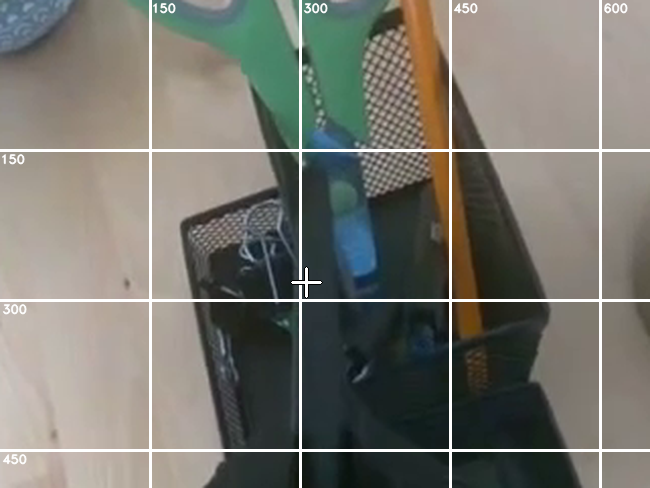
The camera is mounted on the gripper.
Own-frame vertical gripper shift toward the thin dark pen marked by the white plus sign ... Up.
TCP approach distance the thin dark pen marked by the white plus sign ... 35 millimetres.
